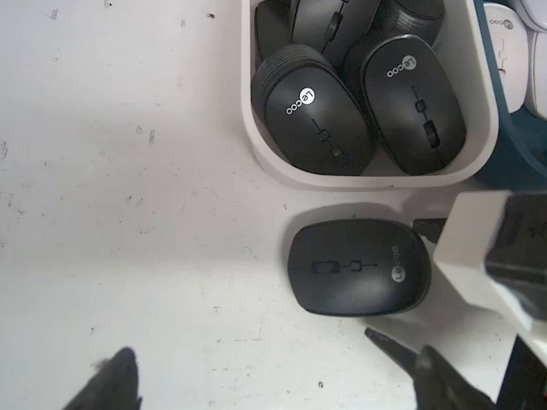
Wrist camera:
Q1. Tell me the horizontal and vertical moves to align the end effector with the black mouse at (396, 77). (in centimeters) Digits only. Positive means right and down.
A1. 7.8, -3.4

Q2. How far forward until the jaws are level with the black mice at (357, 264)? (in centimeters) Digits only.
A2. 11.4

Q3. Give me the depth of the black mouse at (396, 77). (in centimeters) Digits only.
A3. 22.3

Q4. Could you work out how far sideways the hand has to go to line up with the black mice at (357, 264)? (in centimeters) Digits only. Use signs: + is right.
A4. 5.5

